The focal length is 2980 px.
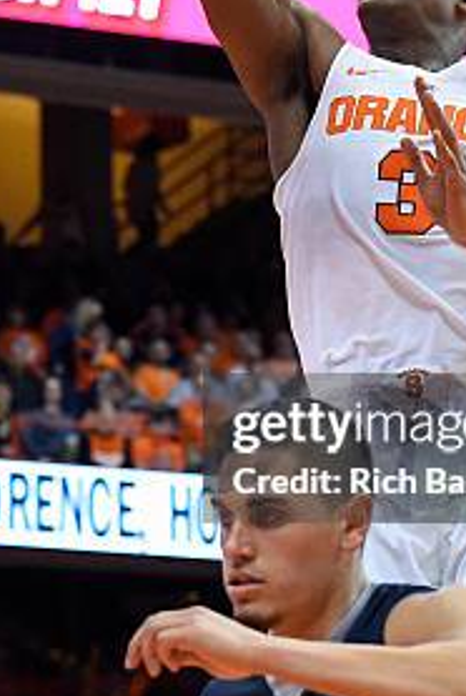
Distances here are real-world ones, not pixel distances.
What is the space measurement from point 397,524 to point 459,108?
2.30 feet

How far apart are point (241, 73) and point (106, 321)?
507 inches

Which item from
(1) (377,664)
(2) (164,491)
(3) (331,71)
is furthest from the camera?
(2) (164,491)

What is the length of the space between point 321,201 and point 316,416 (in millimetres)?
1189

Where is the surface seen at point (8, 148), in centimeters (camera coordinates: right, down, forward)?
(-173, -154, 2303)

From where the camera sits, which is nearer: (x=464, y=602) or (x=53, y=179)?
(x=464, y=602)

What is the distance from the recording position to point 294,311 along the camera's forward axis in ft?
16.1

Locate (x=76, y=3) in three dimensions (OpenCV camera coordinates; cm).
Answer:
(-85, -187, 1614)

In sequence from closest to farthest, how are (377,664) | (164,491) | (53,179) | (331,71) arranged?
(377,664) < (331,71) < (164,491) < (53,179)

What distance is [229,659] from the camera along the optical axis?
3199 mm

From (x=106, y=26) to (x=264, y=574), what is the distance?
12.9 meters

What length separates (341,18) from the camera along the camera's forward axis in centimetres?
1663

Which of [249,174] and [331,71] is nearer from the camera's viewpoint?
[331,71]

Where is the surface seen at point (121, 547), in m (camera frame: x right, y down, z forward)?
(-0.57, 1.02, 15.36)

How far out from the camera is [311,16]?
4.94 m

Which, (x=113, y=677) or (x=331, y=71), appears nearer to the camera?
(x=331, y=71)

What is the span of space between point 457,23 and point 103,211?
15561 mm

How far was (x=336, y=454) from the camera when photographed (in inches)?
142

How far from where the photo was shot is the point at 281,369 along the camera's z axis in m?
17.2

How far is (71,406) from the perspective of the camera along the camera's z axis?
52.4 ft

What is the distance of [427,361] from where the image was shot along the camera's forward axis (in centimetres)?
470

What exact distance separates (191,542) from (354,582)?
12.0 m

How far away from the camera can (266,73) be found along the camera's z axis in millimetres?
4890
